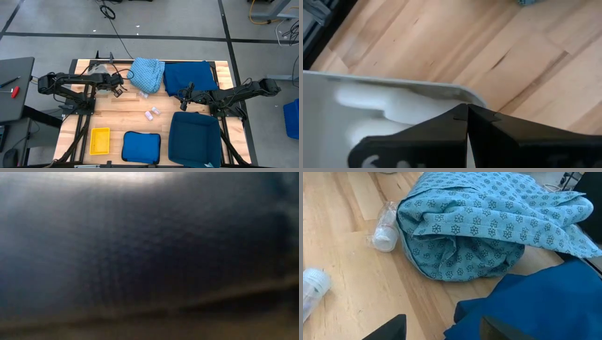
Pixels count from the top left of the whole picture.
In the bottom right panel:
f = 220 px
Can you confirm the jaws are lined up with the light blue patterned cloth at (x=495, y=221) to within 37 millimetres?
No
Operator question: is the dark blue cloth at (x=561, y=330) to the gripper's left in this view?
No
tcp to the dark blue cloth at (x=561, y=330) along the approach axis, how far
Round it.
About 3 inches
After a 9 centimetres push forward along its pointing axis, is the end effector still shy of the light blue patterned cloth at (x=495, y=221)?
Yes
